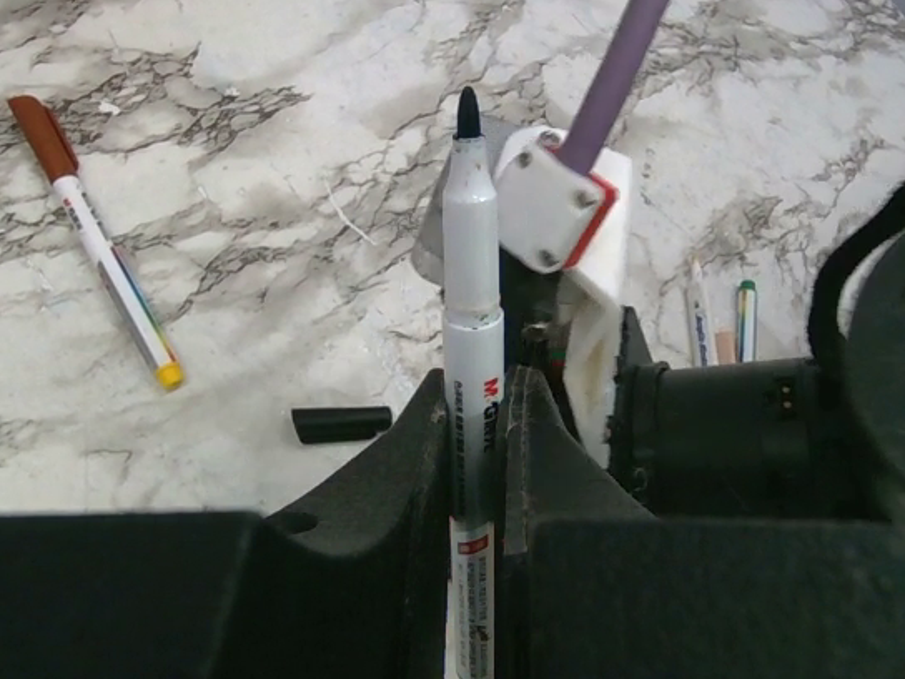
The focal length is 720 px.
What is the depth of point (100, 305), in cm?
29.2
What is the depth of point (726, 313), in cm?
42.3
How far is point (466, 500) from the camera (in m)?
0.100
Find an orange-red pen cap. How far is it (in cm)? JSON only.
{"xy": [34, 118], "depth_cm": 30.0}
